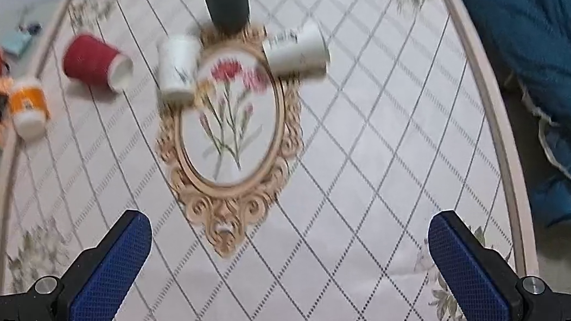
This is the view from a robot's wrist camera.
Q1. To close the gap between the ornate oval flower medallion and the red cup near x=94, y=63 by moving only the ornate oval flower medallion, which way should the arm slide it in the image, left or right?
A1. Left

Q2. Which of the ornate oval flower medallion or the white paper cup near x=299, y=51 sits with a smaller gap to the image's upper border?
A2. The white paper cup

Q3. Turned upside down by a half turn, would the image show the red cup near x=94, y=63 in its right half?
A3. Yes

